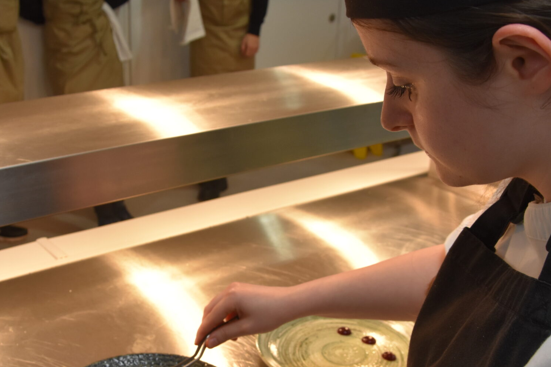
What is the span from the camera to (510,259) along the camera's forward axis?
3.21 feet

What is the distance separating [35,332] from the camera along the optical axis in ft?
4.34

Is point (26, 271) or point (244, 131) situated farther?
point (26, 271)

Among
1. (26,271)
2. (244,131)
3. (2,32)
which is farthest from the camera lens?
(2,32)

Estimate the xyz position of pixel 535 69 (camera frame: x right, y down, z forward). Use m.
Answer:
(0.26, -0.11, 0.73)

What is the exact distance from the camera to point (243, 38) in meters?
4.93

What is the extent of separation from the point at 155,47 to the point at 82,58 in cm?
101

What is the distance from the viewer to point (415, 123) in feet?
2.77

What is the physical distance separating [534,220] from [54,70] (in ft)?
13.3

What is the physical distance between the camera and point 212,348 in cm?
127

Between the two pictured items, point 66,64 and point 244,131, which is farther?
point 66,64

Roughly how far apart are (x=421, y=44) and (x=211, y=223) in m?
1.17

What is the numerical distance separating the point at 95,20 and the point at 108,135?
3.49 metres

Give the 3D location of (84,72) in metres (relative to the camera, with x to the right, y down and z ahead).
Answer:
(-1.21, -0.71, 4.43)

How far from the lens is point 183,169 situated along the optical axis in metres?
1.10

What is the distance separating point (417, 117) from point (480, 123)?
0.25ft

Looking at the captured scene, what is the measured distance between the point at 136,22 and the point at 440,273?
452 centimetres

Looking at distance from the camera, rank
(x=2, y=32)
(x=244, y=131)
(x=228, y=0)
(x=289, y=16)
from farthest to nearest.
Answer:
1. (x=289, y=16)
2. (x=228, y=0)
3. (x=2, y=32)
4. (x=244, y=131)

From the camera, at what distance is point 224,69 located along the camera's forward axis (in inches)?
199

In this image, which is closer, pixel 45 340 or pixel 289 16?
pixel 45 340

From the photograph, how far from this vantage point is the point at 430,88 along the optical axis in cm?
79

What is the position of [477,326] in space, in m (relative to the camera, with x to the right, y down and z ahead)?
(0.25, 0.18, 0.90)

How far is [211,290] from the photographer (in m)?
1.51
